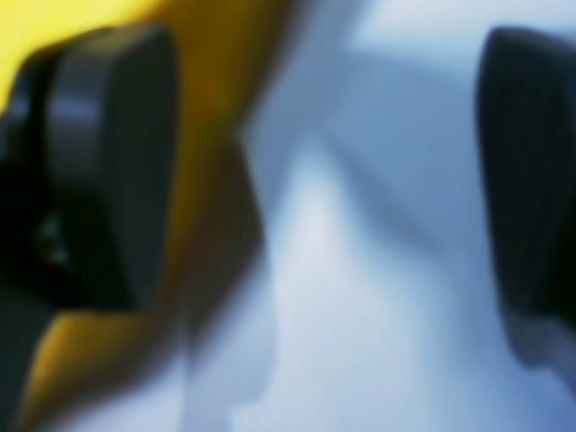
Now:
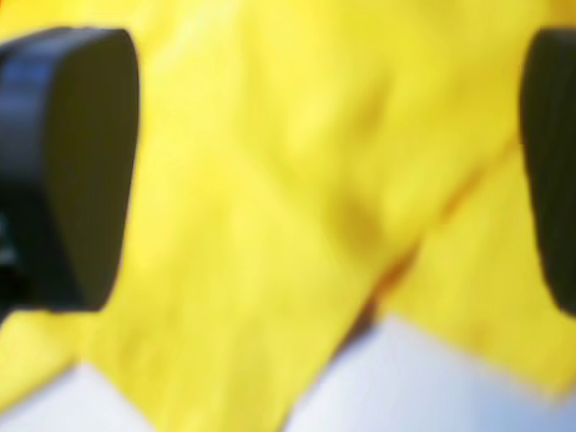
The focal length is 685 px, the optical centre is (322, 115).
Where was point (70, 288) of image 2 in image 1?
on the gripper
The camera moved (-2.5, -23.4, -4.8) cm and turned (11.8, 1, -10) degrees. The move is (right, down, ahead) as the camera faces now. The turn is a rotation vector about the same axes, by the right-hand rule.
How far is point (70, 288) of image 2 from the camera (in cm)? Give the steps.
Match in image 1: it moves with the camera, so can't triangulate
Depth: about 8.4 cm
